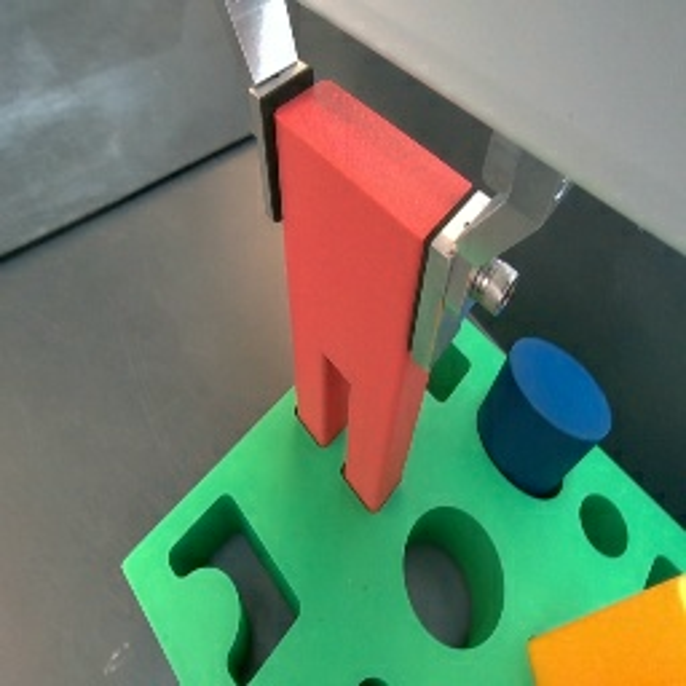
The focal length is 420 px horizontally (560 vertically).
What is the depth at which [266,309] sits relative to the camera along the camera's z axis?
34.1 cm

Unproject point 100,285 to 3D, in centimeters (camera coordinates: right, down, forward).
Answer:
(-19.1, -3.5, 33.9)

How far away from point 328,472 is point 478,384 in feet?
0.347

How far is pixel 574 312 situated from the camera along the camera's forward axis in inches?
11.59

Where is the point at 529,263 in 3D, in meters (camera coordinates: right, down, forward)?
(0.145, -0.044, 0.311)

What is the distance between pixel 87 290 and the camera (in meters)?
0.336

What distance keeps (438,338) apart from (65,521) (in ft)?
0.831

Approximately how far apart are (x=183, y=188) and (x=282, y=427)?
24.2 cm

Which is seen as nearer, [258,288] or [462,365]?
[462,365]

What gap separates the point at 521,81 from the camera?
0.068 m

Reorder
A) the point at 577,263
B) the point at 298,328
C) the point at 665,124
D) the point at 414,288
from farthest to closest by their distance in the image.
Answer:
the point at 577,263 > the point at 298,328 > the point at 414,288 > the point at 665,124

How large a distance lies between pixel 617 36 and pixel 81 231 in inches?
15.88

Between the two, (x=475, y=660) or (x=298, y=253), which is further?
(x=475, y=660)

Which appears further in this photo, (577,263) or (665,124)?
(577,263)

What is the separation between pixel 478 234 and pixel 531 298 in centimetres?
24.5

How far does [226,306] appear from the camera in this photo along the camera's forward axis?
0.339 metres

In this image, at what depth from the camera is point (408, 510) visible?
22.6 centimetres

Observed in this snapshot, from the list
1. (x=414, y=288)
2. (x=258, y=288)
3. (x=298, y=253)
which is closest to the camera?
(x=414, y=288)

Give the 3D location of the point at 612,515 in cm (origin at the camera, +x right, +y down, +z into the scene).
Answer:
(16.0, 7.5, 23.9)

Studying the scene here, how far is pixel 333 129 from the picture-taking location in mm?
127

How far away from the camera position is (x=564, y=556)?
22.0 cm

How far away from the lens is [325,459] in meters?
0.235

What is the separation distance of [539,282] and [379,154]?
233 mm
